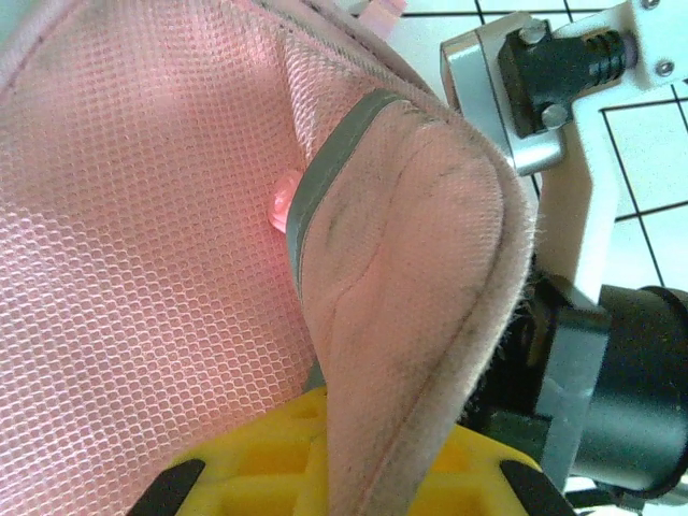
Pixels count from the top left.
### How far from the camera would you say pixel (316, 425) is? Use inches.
3.0

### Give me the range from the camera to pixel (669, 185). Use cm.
39.1

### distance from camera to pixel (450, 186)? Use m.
0.078

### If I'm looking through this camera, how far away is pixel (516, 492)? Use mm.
58

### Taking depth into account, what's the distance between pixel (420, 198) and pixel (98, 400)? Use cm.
12.7

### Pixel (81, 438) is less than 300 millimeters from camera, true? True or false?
true

